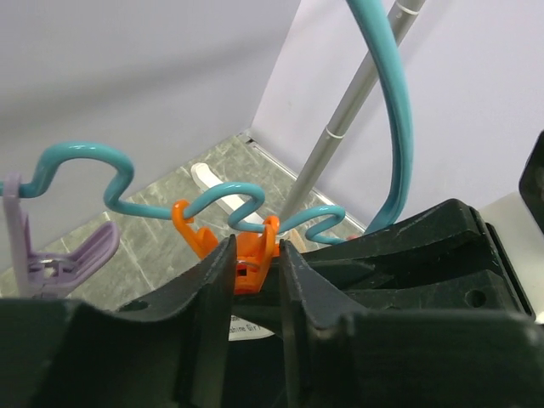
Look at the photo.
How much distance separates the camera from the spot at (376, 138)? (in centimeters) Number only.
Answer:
62.6
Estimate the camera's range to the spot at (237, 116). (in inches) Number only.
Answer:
26.6
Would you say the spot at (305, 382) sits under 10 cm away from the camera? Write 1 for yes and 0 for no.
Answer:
1
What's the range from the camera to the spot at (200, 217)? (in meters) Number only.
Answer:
0.548
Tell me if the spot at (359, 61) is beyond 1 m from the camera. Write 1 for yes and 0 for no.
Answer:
0
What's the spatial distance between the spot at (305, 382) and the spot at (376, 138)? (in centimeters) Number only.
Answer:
61.7
